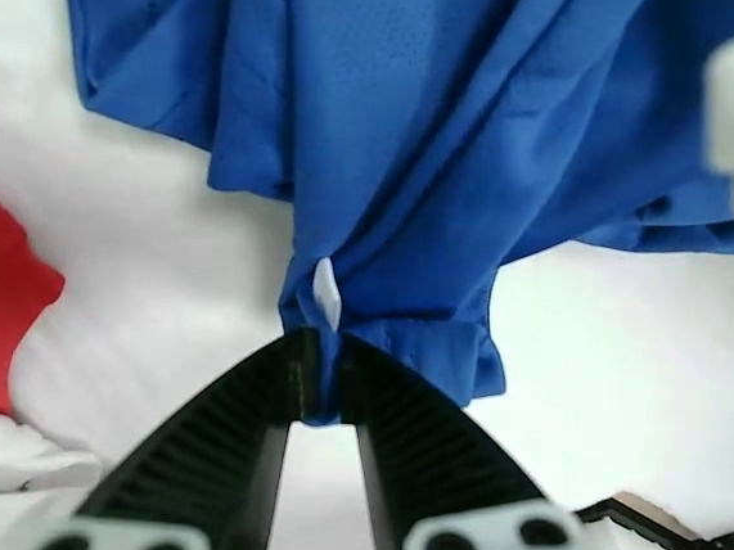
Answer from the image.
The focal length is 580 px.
**Question:** i need the depth for the spot at (54, 63)
**Answer:** About 0.121 m.

**Question:** Does the gap between the lens and the spot at (548, 352) exceed 0.086 m? Yes or no?
**Answer:** Yes.

**Question:** Depth to the spot at (190, 188), please.
**Answer:** About 0.139 m.

**Question:** Which lies at the greater depth: the spot at (639, 229) or the spot at (102, 405)?
**Answer:** The spot at (102, 405).

